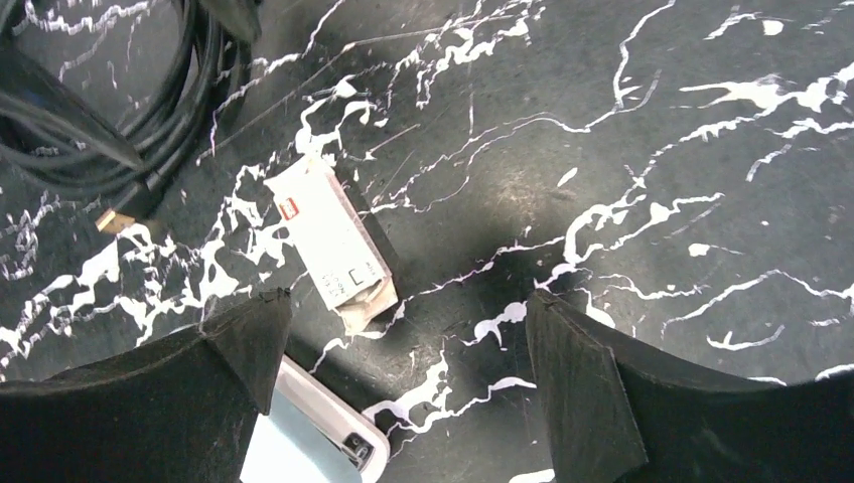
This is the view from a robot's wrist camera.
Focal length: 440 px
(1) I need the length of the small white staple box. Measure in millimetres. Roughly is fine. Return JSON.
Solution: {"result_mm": 75}
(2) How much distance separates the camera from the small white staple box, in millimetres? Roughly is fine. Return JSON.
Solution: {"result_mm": 182}
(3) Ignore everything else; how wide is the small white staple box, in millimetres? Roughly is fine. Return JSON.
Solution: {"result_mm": 29}
